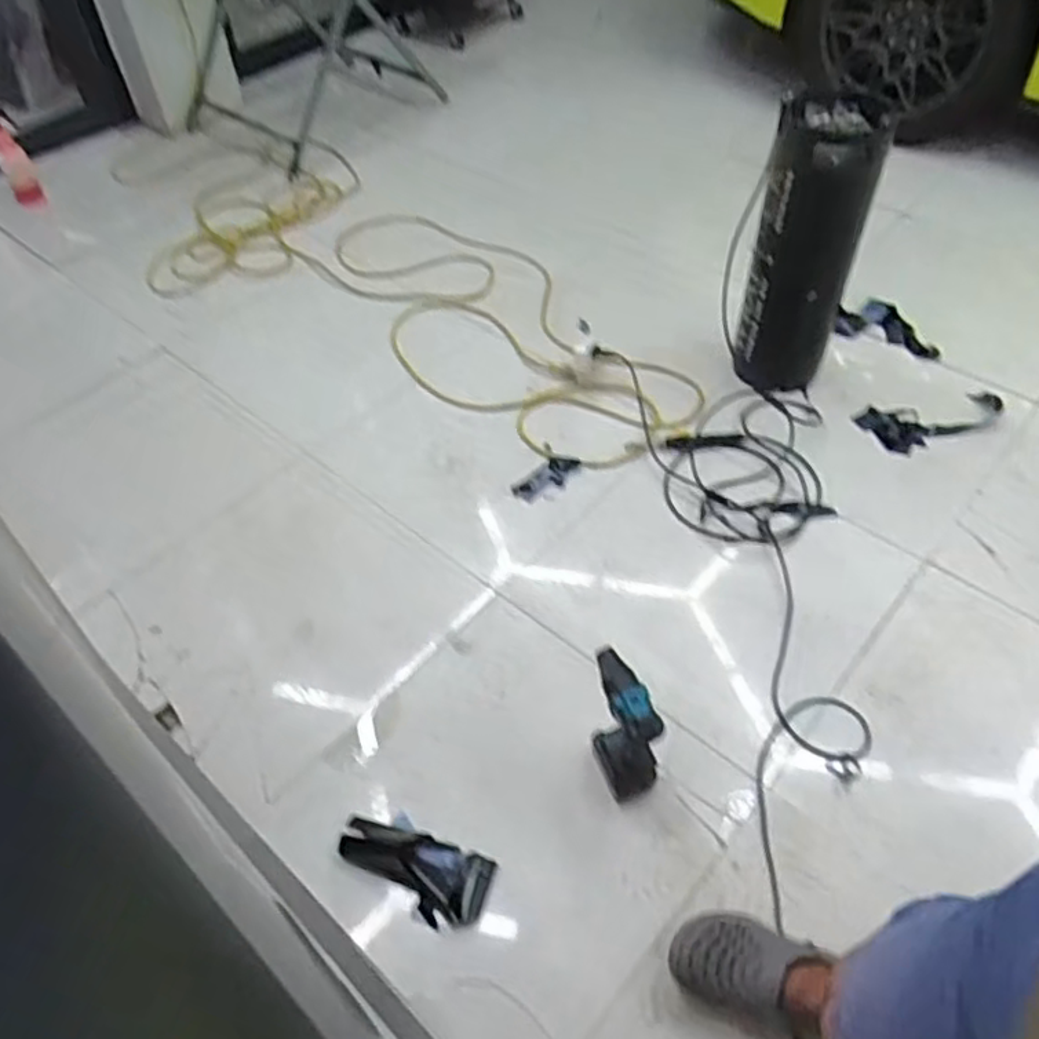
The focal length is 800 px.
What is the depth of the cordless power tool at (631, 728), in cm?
126.2
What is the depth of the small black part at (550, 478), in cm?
177.4
